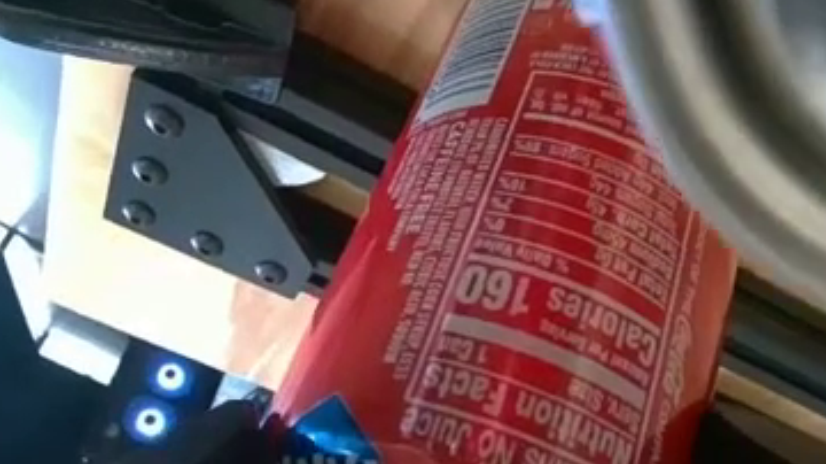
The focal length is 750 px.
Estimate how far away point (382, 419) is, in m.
0.093
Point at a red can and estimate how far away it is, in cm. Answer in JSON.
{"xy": [494, 396], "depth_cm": 9.2}
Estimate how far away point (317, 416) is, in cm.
9.7
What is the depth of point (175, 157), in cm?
18.5
